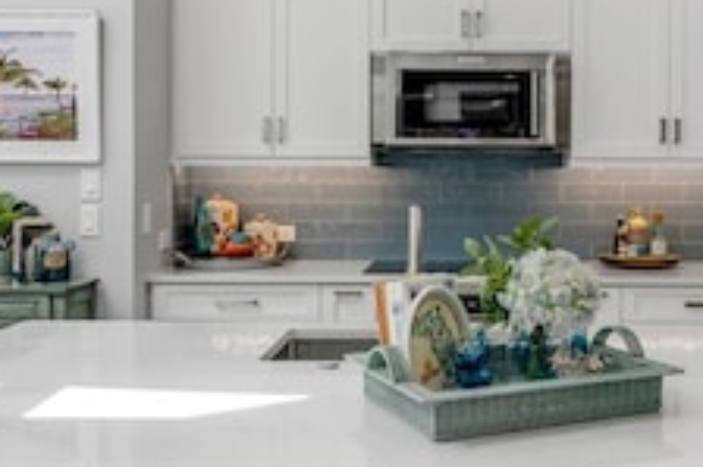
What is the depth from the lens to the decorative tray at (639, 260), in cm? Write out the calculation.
Opposite edges: (599, 261), (680, 261)
True size across the line of sight ≈ 35.8 cm
Apparent size = 680 - 599 = 81 px
Focal length ≈ 1030 px
Depth = focal length * true size / apparent size = 1030 * 35.8 / 81 = 455.2 cm
